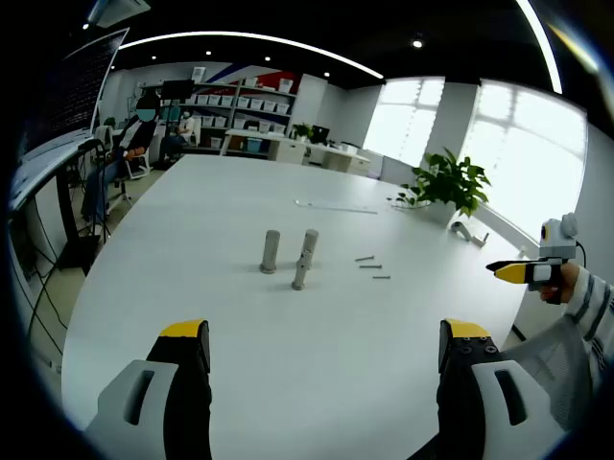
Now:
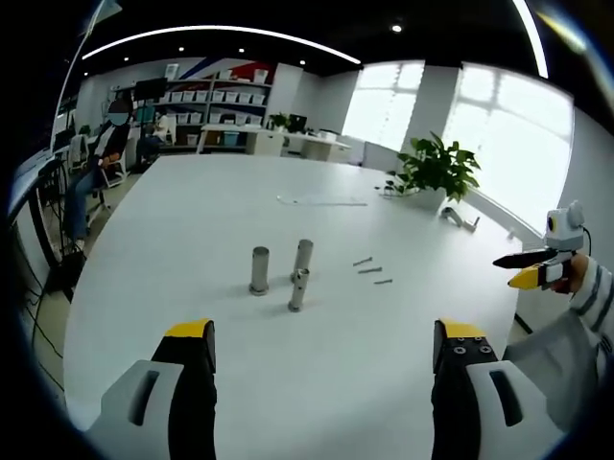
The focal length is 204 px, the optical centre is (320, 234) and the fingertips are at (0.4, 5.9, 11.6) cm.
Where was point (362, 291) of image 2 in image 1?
[361, 284]
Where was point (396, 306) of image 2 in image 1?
[392, 299]
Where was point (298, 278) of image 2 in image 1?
[302, 257]
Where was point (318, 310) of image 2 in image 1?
[318, 292]
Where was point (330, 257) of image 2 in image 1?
[336, 254]
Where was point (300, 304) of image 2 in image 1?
[302, 283]
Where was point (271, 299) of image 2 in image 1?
[277, 278]
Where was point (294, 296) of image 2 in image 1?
[297, 275]
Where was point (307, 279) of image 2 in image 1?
[310, 260]
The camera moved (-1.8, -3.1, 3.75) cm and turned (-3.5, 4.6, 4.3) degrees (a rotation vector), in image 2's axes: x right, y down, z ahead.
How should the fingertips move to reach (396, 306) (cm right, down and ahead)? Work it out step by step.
In image 1: (392, 299)
Lens distortion: small
Without the rotation = (392, 299) rotated by (3.5, -4.6, -4.3) degrees = (377, 279)
Disparity in y = 279 - 306 = -27 px
Pixels from centre = 279 - 234 = 45 px
Depth = (focal length * move down - pixels from centre * move ahead) / disparity = (204 * (-3.1) - 45 * 3.75) / (-27) = (-632.4 - 168.75) / (-27) = -801.15 / (-27) = 29.7 cm
Right of the camera ~ 12.1 cm
Down from the camera ~ 11.5 cm
From the fingertips = (right, down, depth) - fingertips = (12.1, 11.5, 29.7) - (0.4, 5.9, 11.6) = (11.7, 5.6, 18.1) cm
Between the fingers? no
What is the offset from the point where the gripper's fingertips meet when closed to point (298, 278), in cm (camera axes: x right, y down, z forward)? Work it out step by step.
In image 1: (302, 257)
Lens distortion: small
Without the rotation = (302, 257) rotated by (3.5, -4.6, -4.3) degrees = (287, 247)
Disparity in y = 247 - 278 = -31 px
Pixels from centre = 247 - 234 = 13 px
Depth = (focal length * move down - pixels from centre * move ahead) / disparity = (204 * (-3.1) - 13 * 3.75) / (-31) = (-632.4 - 48.75) / (-31) = -681.15 / (-31) = 22.0 cm
Right of the camera = (x - centre x) * depth / focal length = (298 - 320) * 22.0 / 204 = -2.4 cm
Down from the camera = (y - centre y) * depth / focal length = (278 - 234) * 22.0 / 204 = 4.7 cm
From the fingertips = (right, down, depth) - fingertips = (-2.4, 4.7, 22.0) - (0.4, 5.9, 11.6) = (-2.8, -1.2, 10.4) cm
Between the fingers? no
